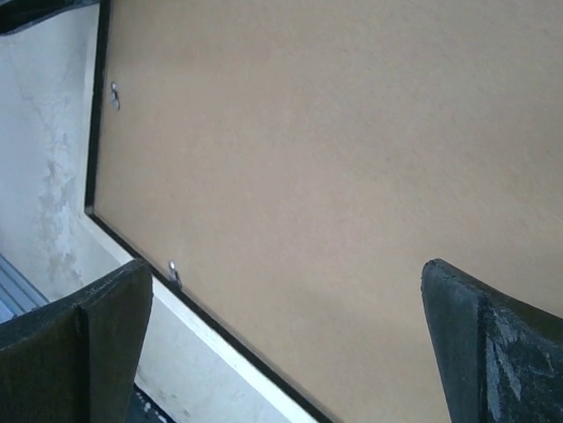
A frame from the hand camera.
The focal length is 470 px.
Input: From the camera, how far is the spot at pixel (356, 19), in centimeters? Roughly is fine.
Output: ~23 centimeters
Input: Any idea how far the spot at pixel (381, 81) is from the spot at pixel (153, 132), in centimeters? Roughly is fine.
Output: ~20 centimeters
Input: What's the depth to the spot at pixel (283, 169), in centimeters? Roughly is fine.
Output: ~27 centimeters
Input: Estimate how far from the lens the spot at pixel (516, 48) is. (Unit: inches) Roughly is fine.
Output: ~7 inches
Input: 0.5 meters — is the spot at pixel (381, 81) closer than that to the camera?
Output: yes
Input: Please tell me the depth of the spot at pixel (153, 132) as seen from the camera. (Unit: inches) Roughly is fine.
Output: ~14 inches
